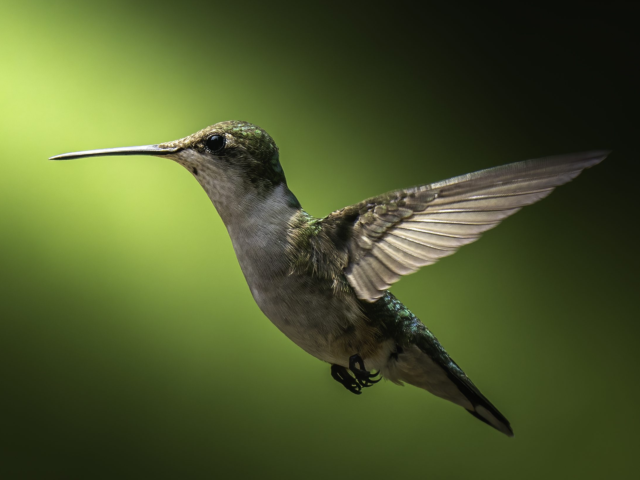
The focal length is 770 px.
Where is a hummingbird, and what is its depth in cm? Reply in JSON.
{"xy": [352, 254], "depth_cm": 11.4}
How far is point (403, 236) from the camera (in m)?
0.108
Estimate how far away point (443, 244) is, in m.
0.105
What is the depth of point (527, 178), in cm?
9.7
